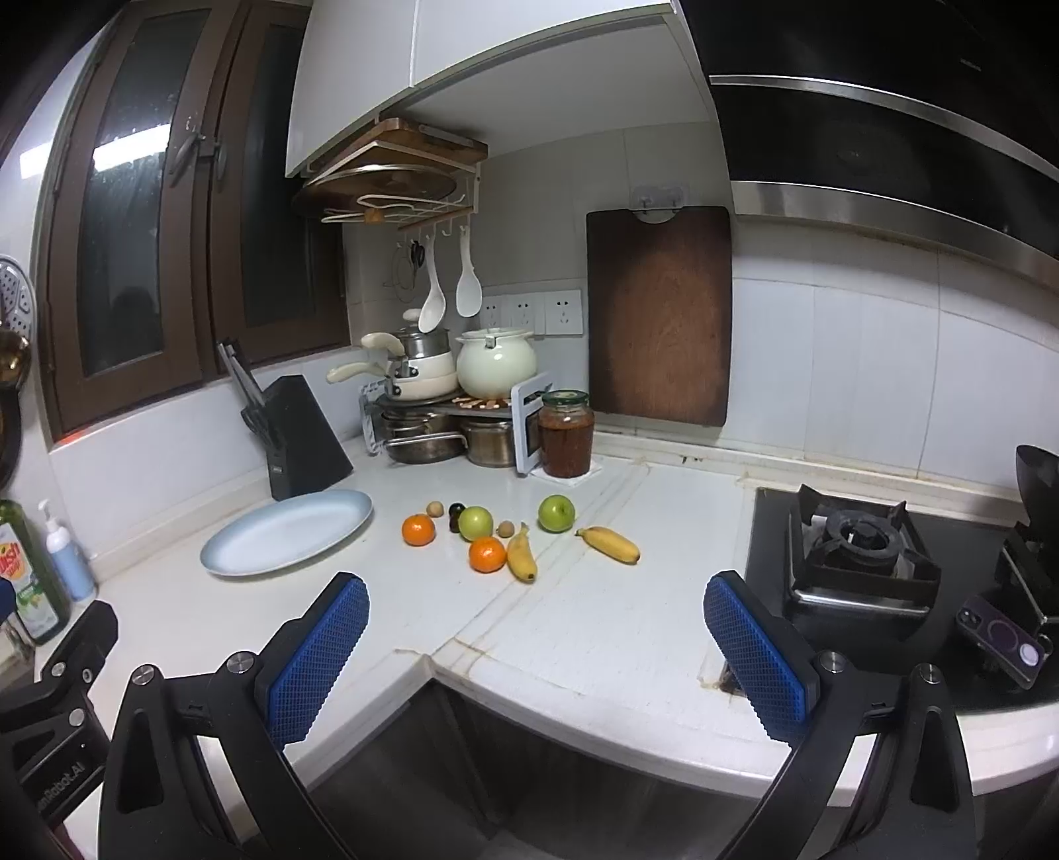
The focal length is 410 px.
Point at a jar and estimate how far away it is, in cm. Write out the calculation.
Position in the image: (564, 419)
Edges: (565, 389), (565, 477)
Size in pixels = 477 - 389 = 88 px
Real size ≈ 15.5 cm
Depth = focal length × real size / size in pixels = 410 × 15.5 / 88 = 72.2 cm
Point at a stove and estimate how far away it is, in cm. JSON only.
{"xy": [873, 580], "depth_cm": 31.3}
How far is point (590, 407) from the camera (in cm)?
79.4
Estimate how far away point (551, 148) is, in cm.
66.0
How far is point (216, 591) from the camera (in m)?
0.423
